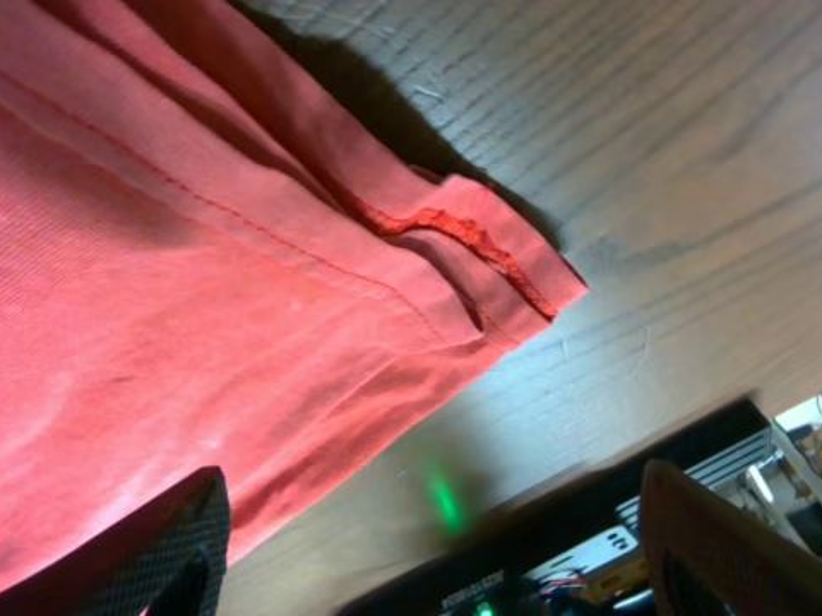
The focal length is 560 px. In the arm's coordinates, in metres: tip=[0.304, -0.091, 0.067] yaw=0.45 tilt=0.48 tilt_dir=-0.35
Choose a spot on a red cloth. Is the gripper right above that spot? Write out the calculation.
Red cloth: pixel (197, 291)
Spot straight below the gripper: (333, 250)
Offset right in the image: about -0.037 m
Offset up in the image: about -0.009 m
Image right, in the arm's axes = (cos(yaw), sin(yaw)) = (cos(0.45), sin(0.45)) = (0.900, 0.435)
Image up, in the arm's axes = (-sin(yaw), cos(yaw)) = (-0.435, 0.900)
Move = offset right * image right + offset up * image up = -0.037 * (0.900, 0.435) + (-0.009) * (-0.435, 0.900) = (-0.029, -0.024) m
New position = tip + move = (0.304, -0.091) + (-0.029, -0.024) = (0.275, -0.115) m
Length of the move = sqrt((-0.029)^2 + (-0.024)^2) = 0.038 m
Lined up (within 0.02 m)? 0.038 >= 0.02, so no
